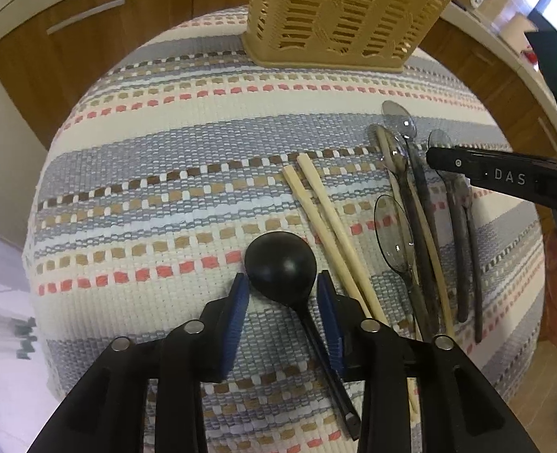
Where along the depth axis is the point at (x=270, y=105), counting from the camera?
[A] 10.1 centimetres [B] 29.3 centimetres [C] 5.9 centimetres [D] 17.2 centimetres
D
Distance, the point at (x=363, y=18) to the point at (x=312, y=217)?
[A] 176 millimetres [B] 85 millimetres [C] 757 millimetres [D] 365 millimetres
A
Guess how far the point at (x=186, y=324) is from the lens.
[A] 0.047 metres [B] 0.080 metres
B
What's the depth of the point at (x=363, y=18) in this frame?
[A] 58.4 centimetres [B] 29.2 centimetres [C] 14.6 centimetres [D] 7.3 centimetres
C
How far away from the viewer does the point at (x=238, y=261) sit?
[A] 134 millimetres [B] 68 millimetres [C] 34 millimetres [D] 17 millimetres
A
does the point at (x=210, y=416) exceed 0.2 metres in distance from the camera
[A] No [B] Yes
A
